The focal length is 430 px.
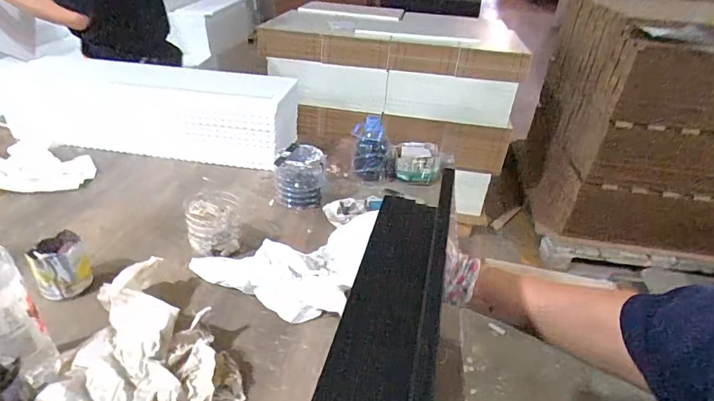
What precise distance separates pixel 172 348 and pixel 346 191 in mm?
568

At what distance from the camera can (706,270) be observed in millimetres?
2153

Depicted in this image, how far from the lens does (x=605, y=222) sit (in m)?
2.272

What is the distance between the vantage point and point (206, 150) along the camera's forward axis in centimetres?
103.9

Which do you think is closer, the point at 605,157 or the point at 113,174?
the point at 113,174

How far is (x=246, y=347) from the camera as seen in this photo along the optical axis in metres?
0.589

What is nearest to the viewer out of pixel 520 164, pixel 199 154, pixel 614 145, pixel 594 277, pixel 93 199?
pixel 93 199

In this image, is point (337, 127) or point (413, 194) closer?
point (413, 194)

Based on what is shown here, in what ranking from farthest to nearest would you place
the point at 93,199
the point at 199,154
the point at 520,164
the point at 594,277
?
1. the point at 520,164
2. the point at 594,277
3. the point at 199,154
4. the point at 93,199

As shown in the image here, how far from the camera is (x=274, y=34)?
2.173m

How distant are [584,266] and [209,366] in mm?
2192

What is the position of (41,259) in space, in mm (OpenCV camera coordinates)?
(-444, 84, 607)

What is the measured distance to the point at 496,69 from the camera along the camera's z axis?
219.4 centimetres

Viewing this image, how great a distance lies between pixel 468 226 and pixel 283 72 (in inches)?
52.56

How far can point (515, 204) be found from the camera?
98.72 inches

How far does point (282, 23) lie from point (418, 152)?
5.068 ft

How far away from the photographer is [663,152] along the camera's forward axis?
197.9 cm

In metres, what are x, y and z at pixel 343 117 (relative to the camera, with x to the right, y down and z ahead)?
(-0.076, -0.449, 2.340)

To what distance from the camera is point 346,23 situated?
8.749 feet

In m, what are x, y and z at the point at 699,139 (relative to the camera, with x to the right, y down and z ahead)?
(1.532, -0.272, 1.930)

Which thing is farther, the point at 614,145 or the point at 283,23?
the point at 283,23

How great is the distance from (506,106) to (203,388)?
7.152 ft

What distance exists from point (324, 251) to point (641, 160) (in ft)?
6.265
